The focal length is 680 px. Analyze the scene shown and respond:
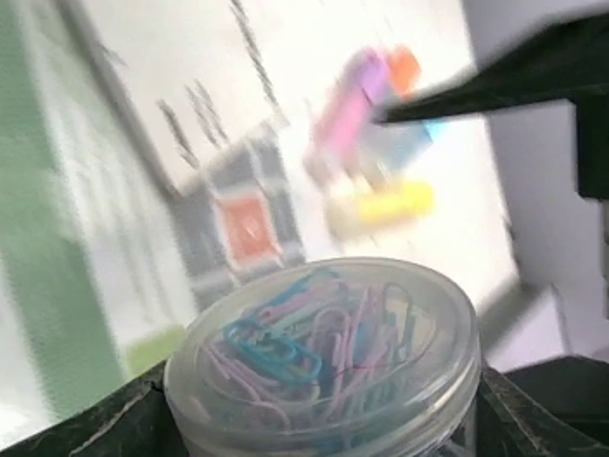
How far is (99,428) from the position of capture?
10.4 cm

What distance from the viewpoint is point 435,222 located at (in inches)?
21.20

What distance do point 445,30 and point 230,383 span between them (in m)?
0.523

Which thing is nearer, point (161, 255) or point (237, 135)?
point (161, 255)

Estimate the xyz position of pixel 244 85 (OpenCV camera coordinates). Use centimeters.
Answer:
(-3.2, -7.7, 38.3)

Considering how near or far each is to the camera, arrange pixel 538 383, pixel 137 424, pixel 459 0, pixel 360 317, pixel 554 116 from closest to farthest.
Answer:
pixel 137 424 → pixel 360 317 → pixel 538 383 → pixel 459 0 → pixel 554 116

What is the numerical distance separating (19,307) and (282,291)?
17.1cm

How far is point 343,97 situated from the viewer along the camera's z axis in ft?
1.498

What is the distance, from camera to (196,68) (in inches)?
14.03

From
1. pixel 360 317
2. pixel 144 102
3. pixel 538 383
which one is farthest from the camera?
pixel 144 102

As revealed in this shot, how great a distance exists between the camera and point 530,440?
9.4 cm

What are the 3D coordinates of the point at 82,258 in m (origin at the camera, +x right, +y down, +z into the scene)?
(-0.097, 0.014, 0.306)

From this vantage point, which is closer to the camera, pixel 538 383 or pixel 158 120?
pixel 538 383

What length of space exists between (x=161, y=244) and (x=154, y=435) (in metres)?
0.223

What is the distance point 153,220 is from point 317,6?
192 millimetres

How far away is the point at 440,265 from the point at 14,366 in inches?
13.63

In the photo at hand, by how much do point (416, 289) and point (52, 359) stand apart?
0.652 feet

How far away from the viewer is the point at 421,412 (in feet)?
0.371

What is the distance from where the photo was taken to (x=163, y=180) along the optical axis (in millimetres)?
345

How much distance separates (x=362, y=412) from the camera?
11.1 centimetres

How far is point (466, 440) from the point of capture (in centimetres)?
12.6

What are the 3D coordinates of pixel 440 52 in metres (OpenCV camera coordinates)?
(0.114, -0.145, 0.578)

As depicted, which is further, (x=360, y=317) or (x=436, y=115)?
(x=436, y=115)
